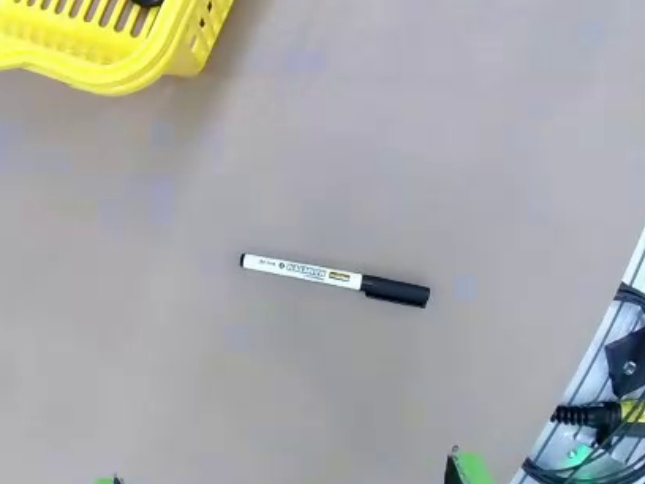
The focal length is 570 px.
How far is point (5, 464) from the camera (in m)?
0.483
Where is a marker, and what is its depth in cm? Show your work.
Pixel: (381, 288)
Opposite edges: (240, 259), (429, 298)
Span in pixels = √((429 - 240)² + (298 - 259)²) = 193 px
Physical span ≈ 13.9 cm
Depth = focal length · physical span / span in pixels = 570 · 13.9 / 193 = 41.1 cm
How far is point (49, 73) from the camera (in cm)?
21.7
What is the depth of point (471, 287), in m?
0.398
